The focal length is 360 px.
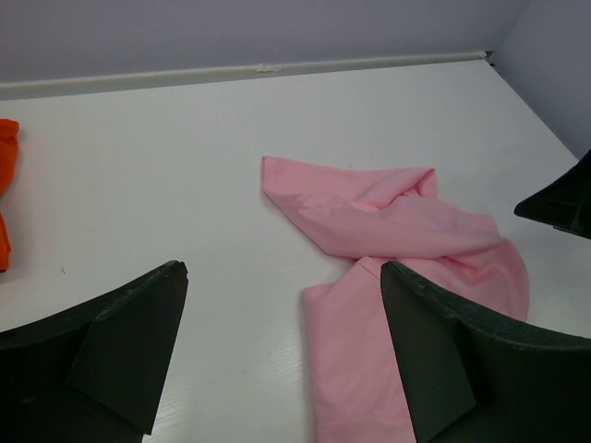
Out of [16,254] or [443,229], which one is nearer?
[16,254]

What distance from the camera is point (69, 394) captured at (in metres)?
0.074

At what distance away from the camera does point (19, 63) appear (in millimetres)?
440

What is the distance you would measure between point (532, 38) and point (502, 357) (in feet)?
2.927

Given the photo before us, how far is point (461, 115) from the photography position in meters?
0.630

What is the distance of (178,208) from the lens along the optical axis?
1.337 feet

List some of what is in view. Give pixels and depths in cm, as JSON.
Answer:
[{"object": "pink t-shirt", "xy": [397, 231], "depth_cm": 42.5}, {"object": "orange t-shirt", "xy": [4, 185], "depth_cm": 36.1}]

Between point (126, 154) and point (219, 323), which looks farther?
point (126, 154)

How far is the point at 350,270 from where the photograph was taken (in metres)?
0.401

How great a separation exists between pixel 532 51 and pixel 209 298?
2.629 ft

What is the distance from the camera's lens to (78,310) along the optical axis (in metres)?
0.092

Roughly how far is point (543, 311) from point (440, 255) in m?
0.161

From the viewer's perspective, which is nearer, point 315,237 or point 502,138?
point 315,237

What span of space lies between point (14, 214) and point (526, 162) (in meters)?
0.724

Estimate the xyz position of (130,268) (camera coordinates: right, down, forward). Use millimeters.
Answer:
(-168, 41, 361)

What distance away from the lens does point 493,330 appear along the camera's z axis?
7.5 cm

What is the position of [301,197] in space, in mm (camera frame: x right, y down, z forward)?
(4, -36, 436)

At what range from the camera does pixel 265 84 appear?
55.0 centimetres
